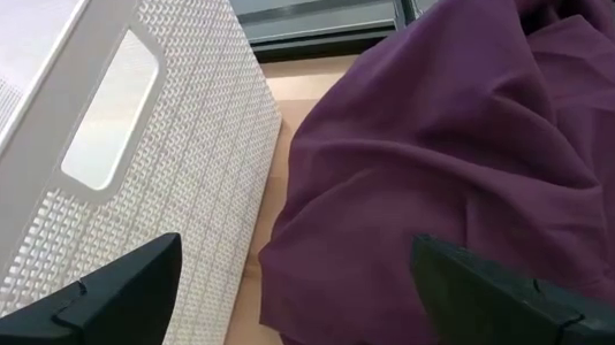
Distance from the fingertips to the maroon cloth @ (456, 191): 0.128 metres.
